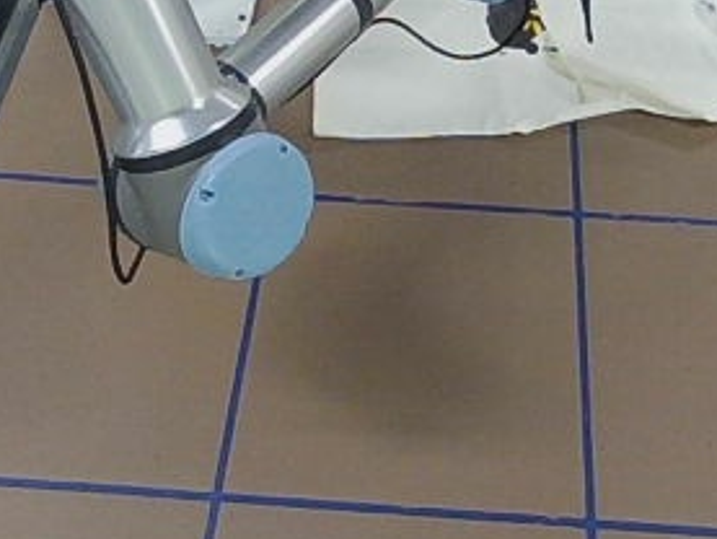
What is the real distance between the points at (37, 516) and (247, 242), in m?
0.481
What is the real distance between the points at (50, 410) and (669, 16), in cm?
102.8
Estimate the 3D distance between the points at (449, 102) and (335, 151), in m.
0.181
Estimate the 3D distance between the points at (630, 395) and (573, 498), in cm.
14.3
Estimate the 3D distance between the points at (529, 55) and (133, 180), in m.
0.810
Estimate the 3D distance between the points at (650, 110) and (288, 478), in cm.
70.2
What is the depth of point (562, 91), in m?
1.356
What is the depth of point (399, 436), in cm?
106.2
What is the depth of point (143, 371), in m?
1.106
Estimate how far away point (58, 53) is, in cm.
139.7
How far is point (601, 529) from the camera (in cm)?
100.3
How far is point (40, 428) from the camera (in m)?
1.065
